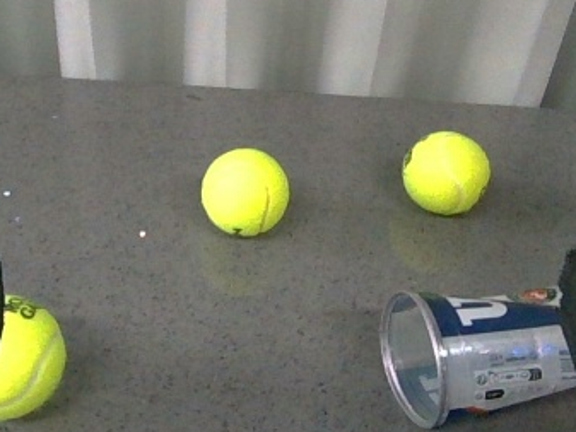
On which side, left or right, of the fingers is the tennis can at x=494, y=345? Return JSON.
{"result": "right"}

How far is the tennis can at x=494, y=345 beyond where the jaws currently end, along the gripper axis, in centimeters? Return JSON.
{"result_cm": 18.3}

